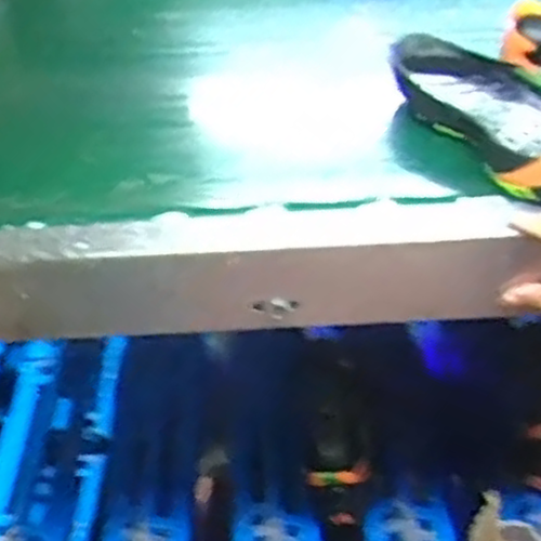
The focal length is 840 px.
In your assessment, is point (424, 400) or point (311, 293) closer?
point (311, 293)

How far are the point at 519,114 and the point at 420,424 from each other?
41.6 centimetres

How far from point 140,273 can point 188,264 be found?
0.037 metres

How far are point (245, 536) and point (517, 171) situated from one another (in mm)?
484

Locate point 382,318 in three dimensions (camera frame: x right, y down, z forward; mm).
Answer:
(83, 36, 622)

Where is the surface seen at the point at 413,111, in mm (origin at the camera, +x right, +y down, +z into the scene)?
(118, -131, 697)

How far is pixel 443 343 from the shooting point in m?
0.879

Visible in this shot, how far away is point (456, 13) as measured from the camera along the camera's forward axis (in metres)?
0.912

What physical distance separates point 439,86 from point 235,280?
0.257 m

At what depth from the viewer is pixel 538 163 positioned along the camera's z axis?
0.569 meters

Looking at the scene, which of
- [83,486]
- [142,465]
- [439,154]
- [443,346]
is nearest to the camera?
[439,154]

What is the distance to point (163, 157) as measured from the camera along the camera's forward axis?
0.693 metres

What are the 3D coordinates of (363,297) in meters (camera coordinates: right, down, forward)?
(0.067, 0.019, 0.607)

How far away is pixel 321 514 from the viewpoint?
2.876 feet

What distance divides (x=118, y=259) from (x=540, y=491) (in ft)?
1.777

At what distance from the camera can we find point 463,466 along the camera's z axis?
3.202 feet

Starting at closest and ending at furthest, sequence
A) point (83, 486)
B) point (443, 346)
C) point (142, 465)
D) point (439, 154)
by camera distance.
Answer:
point (439, 154) < point (443, 346) < point (142, 465) < point (83, 486)

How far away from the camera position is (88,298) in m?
0.612

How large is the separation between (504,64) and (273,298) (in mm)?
297

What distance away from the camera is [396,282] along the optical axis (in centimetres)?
60.0

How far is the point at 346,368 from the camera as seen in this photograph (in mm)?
943

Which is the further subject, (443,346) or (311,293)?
(443,346)

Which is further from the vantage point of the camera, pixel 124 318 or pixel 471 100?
pixel 471 100
